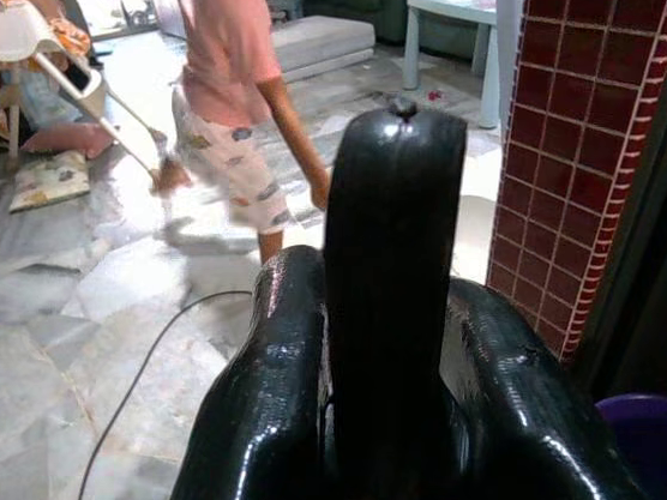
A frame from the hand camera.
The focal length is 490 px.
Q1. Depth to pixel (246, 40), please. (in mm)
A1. It's 938 millimeters away.

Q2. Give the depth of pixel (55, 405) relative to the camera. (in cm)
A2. Approximately 104.4 centimeters.

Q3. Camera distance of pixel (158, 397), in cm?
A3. It's about 103.8 centimeters away.

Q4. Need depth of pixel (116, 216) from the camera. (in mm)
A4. That's 1639 millimeters.

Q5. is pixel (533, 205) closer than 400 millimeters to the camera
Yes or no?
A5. No.

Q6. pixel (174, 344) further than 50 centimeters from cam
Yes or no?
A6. Yes.

